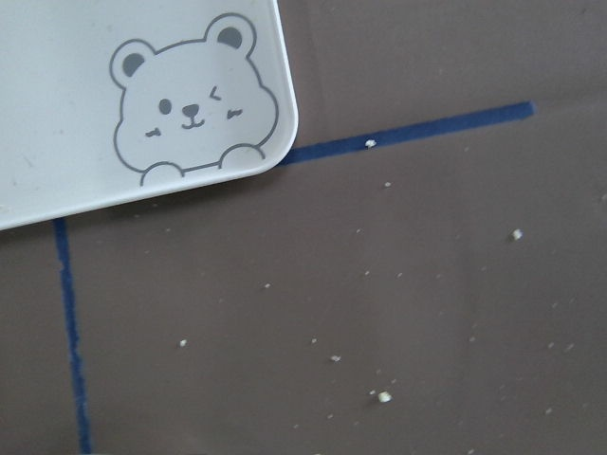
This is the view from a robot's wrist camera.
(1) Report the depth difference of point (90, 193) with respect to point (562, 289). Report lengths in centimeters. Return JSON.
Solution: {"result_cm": 4}
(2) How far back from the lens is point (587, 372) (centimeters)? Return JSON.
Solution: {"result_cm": 26}
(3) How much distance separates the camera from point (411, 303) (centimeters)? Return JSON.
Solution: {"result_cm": 28}
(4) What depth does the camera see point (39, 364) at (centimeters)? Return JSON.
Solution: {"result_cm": 31}
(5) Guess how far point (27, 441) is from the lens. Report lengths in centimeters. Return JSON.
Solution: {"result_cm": 31}
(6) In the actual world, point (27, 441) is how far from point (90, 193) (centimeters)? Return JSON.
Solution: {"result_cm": 18}
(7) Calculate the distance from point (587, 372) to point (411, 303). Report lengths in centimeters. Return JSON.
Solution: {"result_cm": 11}
